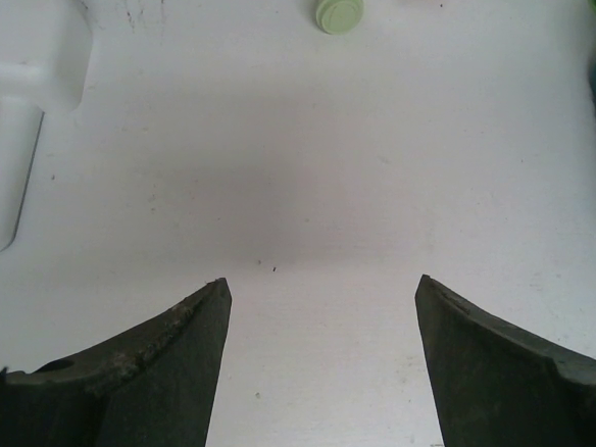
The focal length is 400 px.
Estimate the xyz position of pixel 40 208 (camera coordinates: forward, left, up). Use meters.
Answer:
(0.263, 0.171, 0.010)

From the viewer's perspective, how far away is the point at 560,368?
67mm

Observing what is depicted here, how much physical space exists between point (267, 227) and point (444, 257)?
0.132 m

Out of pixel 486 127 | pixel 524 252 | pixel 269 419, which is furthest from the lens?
pixel 486 127

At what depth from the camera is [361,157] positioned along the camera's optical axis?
11.97 inches

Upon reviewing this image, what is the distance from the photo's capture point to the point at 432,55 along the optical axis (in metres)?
0.336

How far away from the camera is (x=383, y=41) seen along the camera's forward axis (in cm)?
33.2

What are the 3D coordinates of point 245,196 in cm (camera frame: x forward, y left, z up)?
(28.4, 3.7, 1.9)

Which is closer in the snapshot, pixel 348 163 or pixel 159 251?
pixel 159 251

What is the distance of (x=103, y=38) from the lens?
0.974ft

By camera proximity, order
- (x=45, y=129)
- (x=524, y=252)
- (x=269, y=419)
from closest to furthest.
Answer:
(x=269, y=419) < (x=45, y=129) < (x=524, y=252)

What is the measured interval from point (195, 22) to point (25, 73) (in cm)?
12.7

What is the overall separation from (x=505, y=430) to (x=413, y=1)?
14.13 inches

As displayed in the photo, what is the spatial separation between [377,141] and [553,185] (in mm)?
150

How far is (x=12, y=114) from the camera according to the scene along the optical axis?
0.856ft

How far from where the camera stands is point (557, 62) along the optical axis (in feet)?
1.156

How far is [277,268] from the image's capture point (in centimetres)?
27.5

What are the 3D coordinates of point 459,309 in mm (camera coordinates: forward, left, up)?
(108, -44, -24)

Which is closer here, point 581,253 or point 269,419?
point 269,419

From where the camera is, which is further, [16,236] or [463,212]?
[463,212]

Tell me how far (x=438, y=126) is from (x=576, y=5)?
197mm

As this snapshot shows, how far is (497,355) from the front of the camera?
0.273 feet

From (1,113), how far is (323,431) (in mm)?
294
